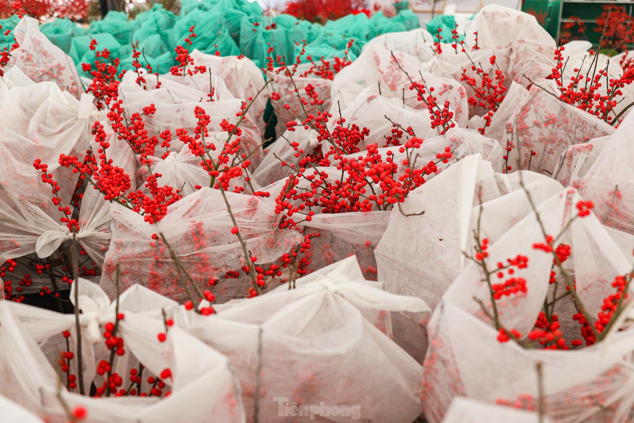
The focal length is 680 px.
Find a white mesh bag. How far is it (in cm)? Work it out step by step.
Pixel: (195, 244)
Endpoints: (106, 257), (294, 231)
Apparent size = √((294 − 106)² + (257 − 231)²) = 190 px
Actual size ≈ 25.5 cm
Distance from the camera = focal length × actual size / apparent size = 680 × 25.5 / 190 = 91.3 cm
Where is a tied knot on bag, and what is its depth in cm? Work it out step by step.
Pixel: (368, 294)
Endpoints: (311, 281), (429, 311)
Apparent size = √((429 − 311)² + (311 − 281)²) = 122 px
Actual size ≈ 13.3 cm
Distance from the camera = focal length × actual size / apparent size = 680 × 13.3 / 122 = 74.1 cm
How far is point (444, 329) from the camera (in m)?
0.683
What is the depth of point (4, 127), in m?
1.025
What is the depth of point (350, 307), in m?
0.726
